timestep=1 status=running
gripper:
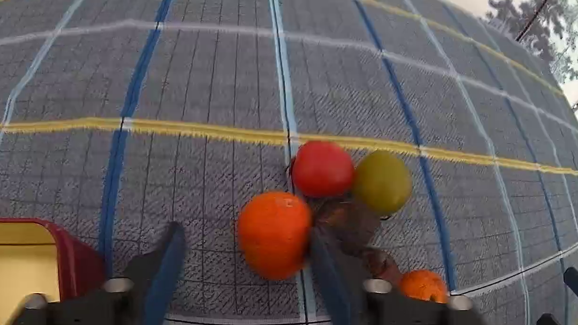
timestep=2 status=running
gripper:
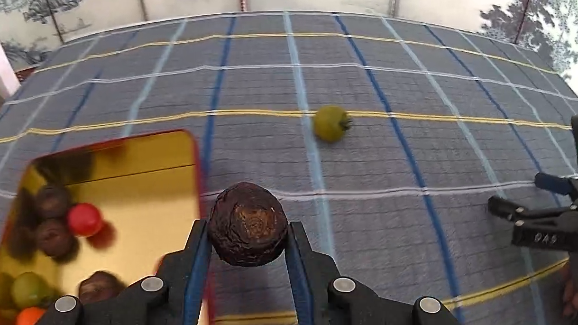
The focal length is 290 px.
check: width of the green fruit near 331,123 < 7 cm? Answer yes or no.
yes
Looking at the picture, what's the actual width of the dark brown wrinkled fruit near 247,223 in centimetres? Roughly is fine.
approx. 3 cm
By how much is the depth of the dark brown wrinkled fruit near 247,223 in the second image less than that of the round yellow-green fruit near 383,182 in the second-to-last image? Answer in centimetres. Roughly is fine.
3 cm
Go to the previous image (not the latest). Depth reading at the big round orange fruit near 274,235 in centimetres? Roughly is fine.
approx. 12 cm
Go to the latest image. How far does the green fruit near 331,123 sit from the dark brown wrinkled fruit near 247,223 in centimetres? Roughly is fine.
approx. 19 cm
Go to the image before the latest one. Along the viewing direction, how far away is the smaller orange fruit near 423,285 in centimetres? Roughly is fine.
approx. 12 cm
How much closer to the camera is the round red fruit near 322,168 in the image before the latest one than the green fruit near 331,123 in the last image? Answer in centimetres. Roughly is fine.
13 cm
